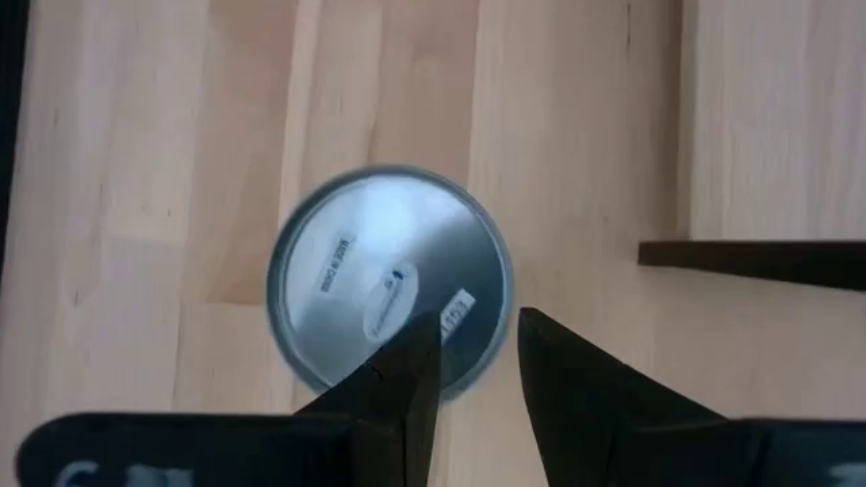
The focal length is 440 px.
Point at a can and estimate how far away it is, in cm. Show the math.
Location: (389, 249)
Edge pixels: (268, 274), (512, 287)
Span in the image = sqrt((512 - 268)^2 + (287 - 274)^2) = 244 px
True span: about 6.8 cm
Distance = focal length * true span / span in the image = 440 * 6.8 / 244 = 12.3 cm
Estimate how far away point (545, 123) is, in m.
0.216
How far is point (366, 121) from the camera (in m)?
0.222
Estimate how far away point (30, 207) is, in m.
0.230
